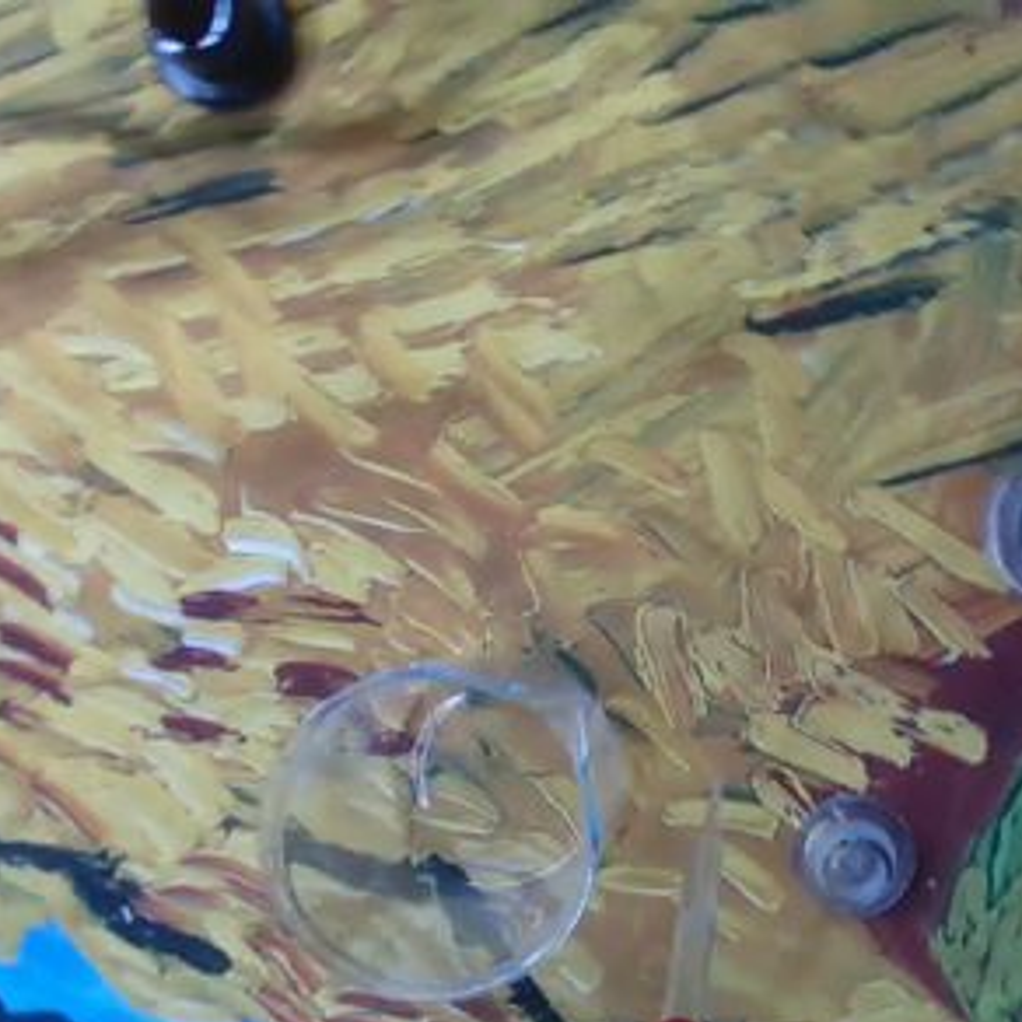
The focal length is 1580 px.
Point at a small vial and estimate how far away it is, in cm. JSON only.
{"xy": [862, 859], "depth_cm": 48.5}
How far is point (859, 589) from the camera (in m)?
0.49
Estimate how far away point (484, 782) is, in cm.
50.0
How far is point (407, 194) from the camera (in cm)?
49.0
